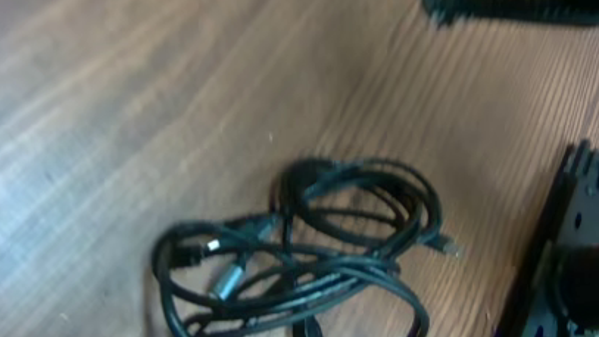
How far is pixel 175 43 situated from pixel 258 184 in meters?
0.101

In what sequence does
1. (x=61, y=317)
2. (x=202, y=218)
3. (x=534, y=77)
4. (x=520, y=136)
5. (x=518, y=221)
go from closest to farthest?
(x=61, y=317) < (x=202, y=218) < (x=518, y=221) < (x=520, y=136) < (x=534, y=77)

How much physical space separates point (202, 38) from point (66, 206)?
134mm

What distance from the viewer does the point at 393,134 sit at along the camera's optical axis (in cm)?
36.3

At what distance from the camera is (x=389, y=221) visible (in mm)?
331

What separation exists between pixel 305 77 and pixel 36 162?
0.179 m

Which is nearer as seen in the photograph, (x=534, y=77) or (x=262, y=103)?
(x=262, y=103)

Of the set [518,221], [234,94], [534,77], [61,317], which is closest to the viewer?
[61,317]

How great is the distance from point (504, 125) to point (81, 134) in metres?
0.341

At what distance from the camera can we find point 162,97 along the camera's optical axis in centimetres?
28.6

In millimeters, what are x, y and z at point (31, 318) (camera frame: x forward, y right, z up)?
(224, -130, -73)

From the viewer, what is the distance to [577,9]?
0.212m

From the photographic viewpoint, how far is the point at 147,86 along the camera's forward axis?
11.18 inches

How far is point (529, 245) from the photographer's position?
1.313 ft

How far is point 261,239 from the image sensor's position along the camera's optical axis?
11.02 inches

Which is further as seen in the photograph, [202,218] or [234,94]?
[234,94]

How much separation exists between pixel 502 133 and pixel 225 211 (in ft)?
0.873

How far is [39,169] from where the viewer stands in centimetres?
24.4

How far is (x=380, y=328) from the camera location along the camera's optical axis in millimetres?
312

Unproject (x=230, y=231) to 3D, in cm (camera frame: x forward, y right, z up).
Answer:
(26.8, -3.9, -3.6)

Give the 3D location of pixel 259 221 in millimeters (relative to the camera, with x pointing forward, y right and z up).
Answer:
(286, -24, -32)

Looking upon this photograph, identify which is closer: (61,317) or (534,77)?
(61,317)

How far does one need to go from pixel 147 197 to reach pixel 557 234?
315 mm
